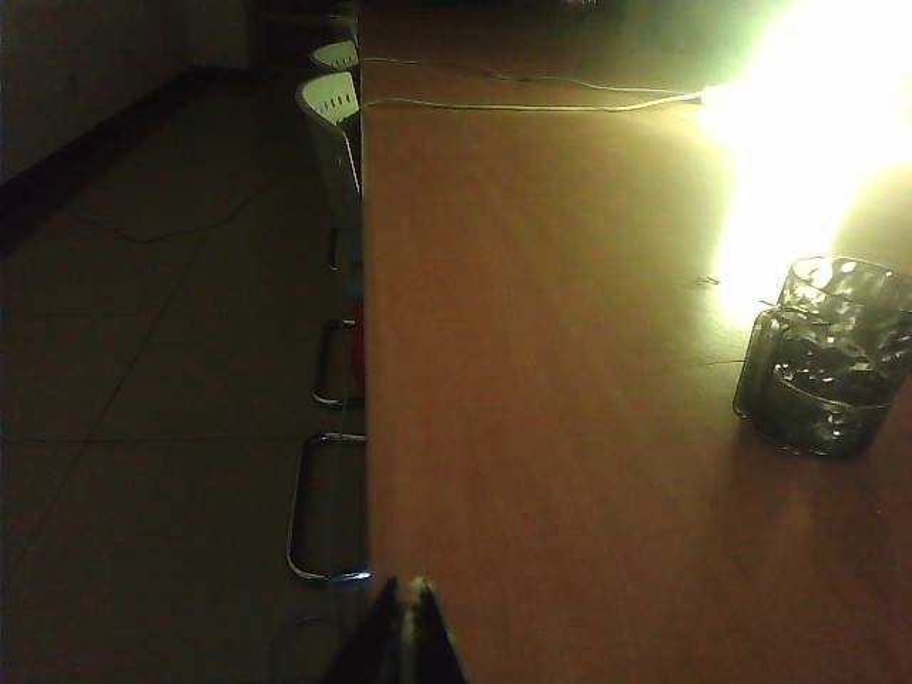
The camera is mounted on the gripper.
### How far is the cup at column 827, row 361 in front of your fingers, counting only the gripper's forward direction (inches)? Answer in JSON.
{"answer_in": 9.4}

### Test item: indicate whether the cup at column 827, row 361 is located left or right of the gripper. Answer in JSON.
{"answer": "right"}

